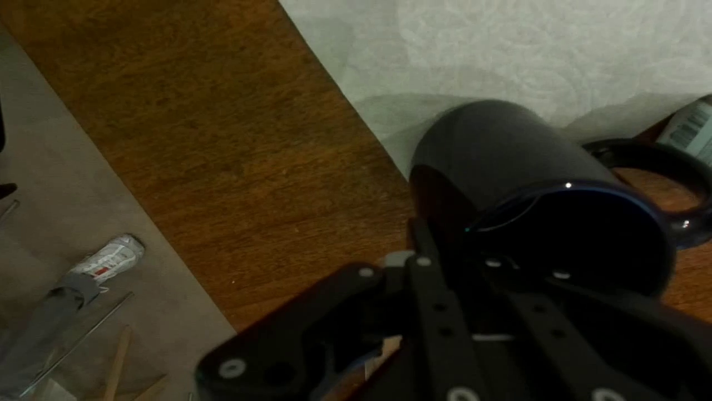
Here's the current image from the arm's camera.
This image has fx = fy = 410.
what is distance of the pale sneaker at (113, 257) to the camera
Answer: Estimated at 1246 millimeters.
Estimate the extra distance from the camera to the point at (408, 152) compared with the white paper placemat at (500, 50).
Answer: Around 39 millimeters, I think.
Pick the nearer of the mug at (500, 145) and the counter at (222, 139).
Answer: The mug, it seems.
How much further away from here is the point at (8, 25) than the point at (532, 183)?
Answer: About 89 millimeters further away.
Of the point at (19, 283) and the point at (696, 113), which one is farther from the camera?
Answer: The more distant is the point at (19, 283).
